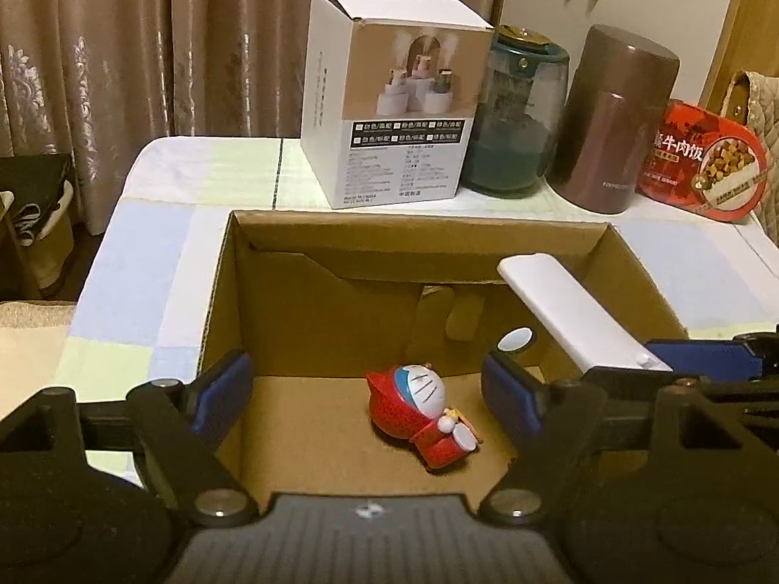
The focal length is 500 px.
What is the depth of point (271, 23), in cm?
123.4
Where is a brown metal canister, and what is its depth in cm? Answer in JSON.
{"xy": [622, 85], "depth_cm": 45.4}
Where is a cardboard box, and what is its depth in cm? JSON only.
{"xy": [395, 67], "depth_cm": 39.8}
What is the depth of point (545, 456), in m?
0.07
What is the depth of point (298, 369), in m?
0.31
